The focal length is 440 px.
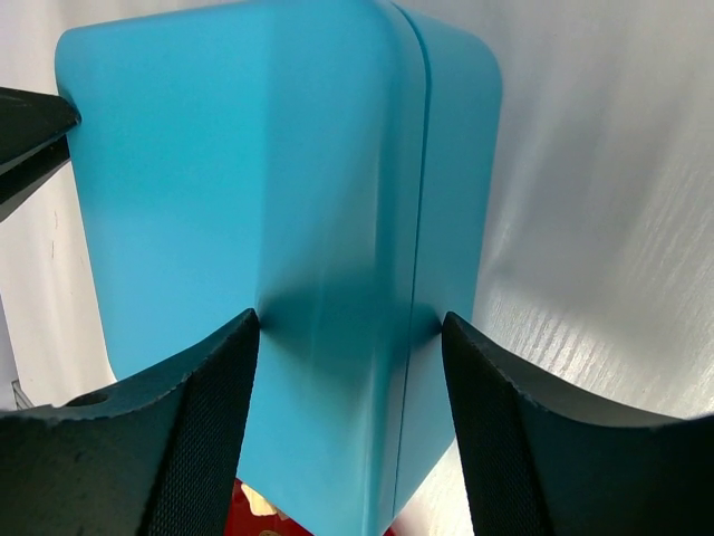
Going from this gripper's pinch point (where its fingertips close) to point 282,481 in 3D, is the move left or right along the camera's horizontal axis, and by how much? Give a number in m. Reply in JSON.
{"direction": "left", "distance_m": 0.024}

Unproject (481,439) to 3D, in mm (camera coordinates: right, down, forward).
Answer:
(29, 40, 102)

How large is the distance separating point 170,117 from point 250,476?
134 mm

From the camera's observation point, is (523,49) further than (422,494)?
No

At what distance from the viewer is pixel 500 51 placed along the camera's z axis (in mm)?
141

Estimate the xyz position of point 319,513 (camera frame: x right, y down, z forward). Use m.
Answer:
(-0.013, 0.082, 0.145)

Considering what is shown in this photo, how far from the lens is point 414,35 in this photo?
0.327ft

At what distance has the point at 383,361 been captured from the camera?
4.57 inches

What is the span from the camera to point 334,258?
11.5 cm

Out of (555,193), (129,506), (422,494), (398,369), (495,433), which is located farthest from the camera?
(422,494)

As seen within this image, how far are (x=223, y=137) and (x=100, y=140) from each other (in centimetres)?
8.1

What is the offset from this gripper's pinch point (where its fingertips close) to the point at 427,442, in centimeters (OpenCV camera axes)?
(2.7, 4.3, 0.2)

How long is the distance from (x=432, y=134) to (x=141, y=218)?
12.3 cm

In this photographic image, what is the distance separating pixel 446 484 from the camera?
0.668 feet

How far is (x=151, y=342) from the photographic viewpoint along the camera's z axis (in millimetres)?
194

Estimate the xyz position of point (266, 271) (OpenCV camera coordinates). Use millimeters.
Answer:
(-28, 1, 134)

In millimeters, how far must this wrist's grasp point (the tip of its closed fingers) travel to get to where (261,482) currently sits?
73

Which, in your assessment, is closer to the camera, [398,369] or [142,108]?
[398,369]

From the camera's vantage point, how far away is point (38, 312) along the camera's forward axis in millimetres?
509

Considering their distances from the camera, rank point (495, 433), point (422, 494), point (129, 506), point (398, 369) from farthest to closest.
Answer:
point (422, 494) > point (398, 369) > point (495, 433) > point (129, 506)

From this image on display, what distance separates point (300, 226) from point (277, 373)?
0.05 m

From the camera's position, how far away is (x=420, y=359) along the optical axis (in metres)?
0.13

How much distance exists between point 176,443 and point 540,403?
6.5cm

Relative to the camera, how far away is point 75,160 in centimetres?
19.7

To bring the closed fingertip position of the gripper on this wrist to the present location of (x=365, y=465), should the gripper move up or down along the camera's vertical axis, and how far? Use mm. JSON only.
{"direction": "down", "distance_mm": 40}

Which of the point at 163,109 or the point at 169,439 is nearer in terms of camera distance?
the point at 169,439

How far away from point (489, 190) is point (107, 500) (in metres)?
0.14
